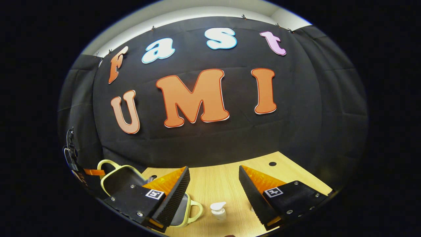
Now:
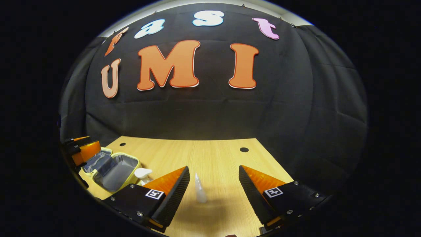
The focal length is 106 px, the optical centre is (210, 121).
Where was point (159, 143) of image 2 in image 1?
[194, 172]
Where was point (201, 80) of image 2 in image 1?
[231, 111]
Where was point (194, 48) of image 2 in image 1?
[220, 79]
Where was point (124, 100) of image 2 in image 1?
[150, 137]
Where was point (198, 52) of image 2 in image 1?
[224, 83]
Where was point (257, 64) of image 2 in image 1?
[275, 86]
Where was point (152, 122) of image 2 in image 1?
[185, 155]
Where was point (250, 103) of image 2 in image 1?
[273, 124]
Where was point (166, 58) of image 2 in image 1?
[193, 92]
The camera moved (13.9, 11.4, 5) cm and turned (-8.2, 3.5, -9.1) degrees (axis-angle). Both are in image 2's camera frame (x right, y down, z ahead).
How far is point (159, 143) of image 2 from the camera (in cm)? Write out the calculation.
Same point in image 1: (194, 172)
Lens distortion: too large to triangulate
Depth by eye ≈ 63.7 cm
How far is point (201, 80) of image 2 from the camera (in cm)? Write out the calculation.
Same point in image 1: (231, 111)
Lens distortion: too large to triangulate
Depth by eye ≈ 50.2 cm
